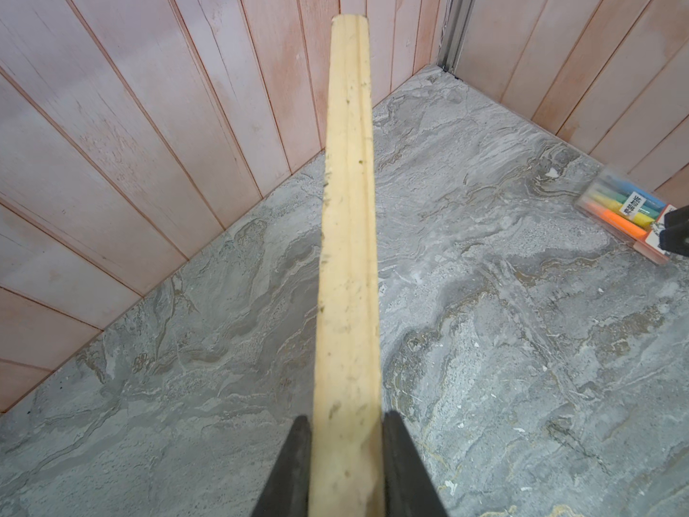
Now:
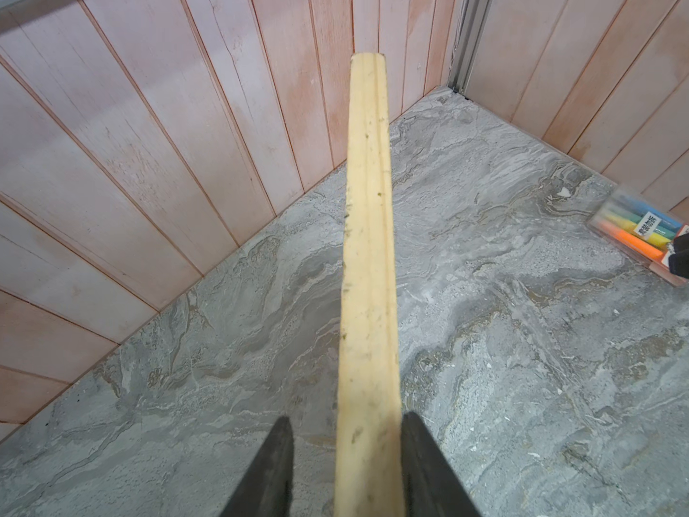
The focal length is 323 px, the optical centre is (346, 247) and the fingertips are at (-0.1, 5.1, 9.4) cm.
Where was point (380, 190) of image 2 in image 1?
[362, 158]
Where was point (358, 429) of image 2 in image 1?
[336, 404]
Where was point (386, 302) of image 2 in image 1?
[367, 274]
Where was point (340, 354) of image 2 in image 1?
[318, 327]
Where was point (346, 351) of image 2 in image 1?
[324, 324]
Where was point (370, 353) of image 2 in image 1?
[349, 326]
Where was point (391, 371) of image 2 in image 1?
[371, 344]
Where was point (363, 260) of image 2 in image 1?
[342, 230]
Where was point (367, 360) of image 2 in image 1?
[345, 333]
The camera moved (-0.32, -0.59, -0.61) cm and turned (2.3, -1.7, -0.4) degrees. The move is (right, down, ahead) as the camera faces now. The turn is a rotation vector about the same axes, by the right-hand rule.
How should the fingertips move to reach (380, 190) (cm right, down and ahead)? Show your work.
Match in image 1: (362, 158)
Lens distortion: small
With the camera's turn undone = (362, 158) rotated by (-2.3, 1.7, 0.4) degrees = (372, 172)
Disparity in y = 172 - 190 = -18 px
Pixels from centre = 172 - 247 = -75 px
Depth = (focal length * move down - pixels from centre * move ahead) / disparity = (323 * (-0.59) - (-75) * (-0.61)) / (-18) = (-190.57 - 45.75) / (-18) = -236.32 / (-18) = 13.1 cm
Right of the camera = (x - centre x) * depth / focal length = (380 - 346) * 13.1 / 323 = 1.4 cm
Down from the camera = (y - centre y) * depth / focal length = (190 - 247) * 13.1 / 323 = -2.3 cm
From the fingertips = (right, down, depth) - fingertips = (1.4, -2.3, 13.1) - (-0.1, 5.1, 9.4) = (1.5, -7.4, 3.7) cm
Between the fingers? no
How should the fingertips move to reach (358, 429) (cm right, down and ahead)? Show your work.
Match in image 1: (336, 404)
Lens distortion: small, but non-square pixels can throw off triangulation
Depth by eye: about 8.6 cm
Right of the camera: about 0.3 cm
Down from the camera: about 4.5 cm
From the fingertips = (right, down, depth) - fingertips = (0.3, 4.5, 8.6) - (-0.1, 5.1, 9.4) = (0.4, -0.6, -0.8) cm
Between the fingers? yes
